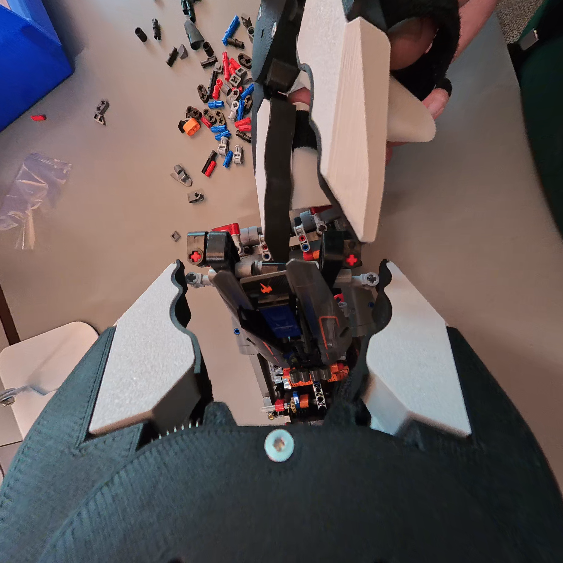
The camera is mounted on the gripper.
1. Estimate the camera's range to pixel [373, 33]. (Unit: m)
Around 0.072m
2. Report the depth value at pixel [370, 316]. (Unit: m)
Around 0.183m
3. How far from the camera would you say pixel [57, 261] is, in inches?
Around 11.1in
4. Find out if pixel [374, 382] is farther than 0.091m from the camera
Nope
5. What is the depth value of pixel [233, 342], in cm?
Around 24.9cm
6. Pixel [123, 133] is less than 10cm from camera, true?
Nope
